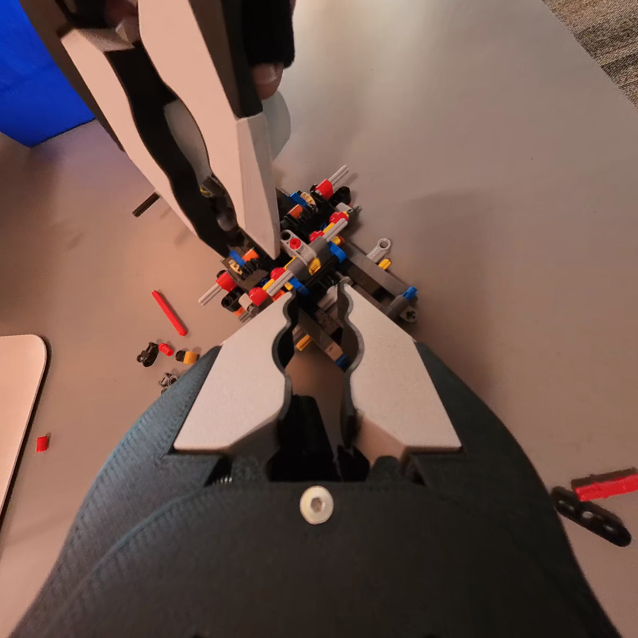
The spot at x=463, y=3 from the spot at x=290, y=456, distance? Answer in mm.
approximately 336 millimetres

How far apart, point to point, are the spot at x=107, y=128 and the spot at x=28, y=277? Answer in mm.
approximately 226 millimetres

Can you tell how far the spot at x=583, y=55 is from the camera? Answer in mm.
approximately 161 millimetres

Camera-to-spot at x=463, y=3 range? Answer in mm.
approximately 199 millimetres

Along the viewing direction, how far away is the spot at x=17, y=594? Answer in mm.
approximately 165 millimetres

Now determine: the spot at x=290, y=456 or the spot at x=28, y=277, which is farther from the camera?
the spot at x=28, y=277

how far between the spot at x=435, y=315 and the spot at x=583, y=55
Answer in mm.
approximately 184 millimetres

Quick one: depth of the spot at x=435, y=315? Answer in mm.
approximately 144 millimetres

